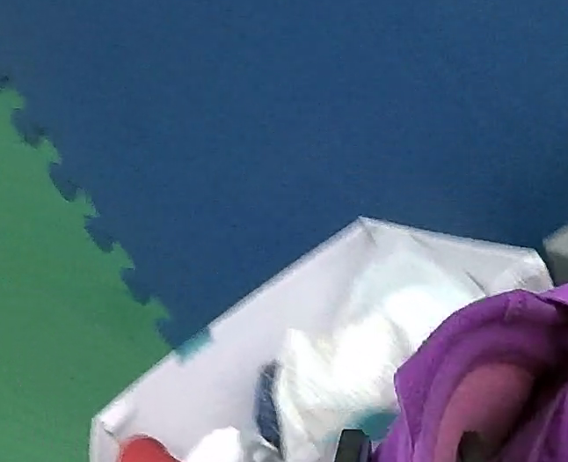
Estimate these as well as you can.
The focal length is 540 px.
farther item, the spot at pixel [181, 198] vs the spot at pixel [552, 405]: the spot at pixel [181, 198]
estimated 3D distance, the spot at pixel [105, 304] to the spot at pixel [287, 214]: 24.0 cm
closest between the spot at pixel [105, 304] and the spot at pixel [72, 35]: the spot at pixel [72, 35]
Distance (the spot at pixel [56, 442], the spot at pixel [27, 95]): 41.3 cm
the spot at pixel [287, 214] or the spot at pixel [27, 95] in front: the spot at pixel [27, 95]
